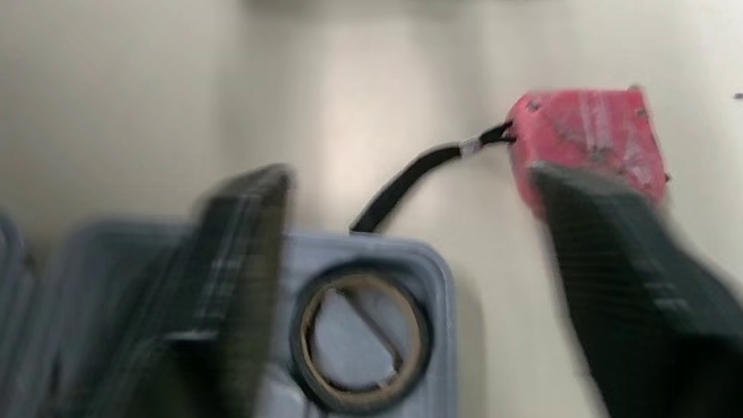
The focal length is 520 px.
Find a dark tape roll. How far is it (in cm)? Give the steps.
Pixel: (351, 277)
Edge pixels: (308, 282), (403, 397)
Span in the image = √((403 − 308)² + (397 − 282)²) = 149 px
Actual span ≈ 4.2 cm
Distance = focal length × actual span ÷ span in the image = 520 × 4.2 ÷ 149 = 14.7 cm
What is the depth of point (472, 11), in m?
0.220
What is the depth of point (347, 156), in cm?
18.6
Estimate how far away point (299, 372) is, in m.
0.145
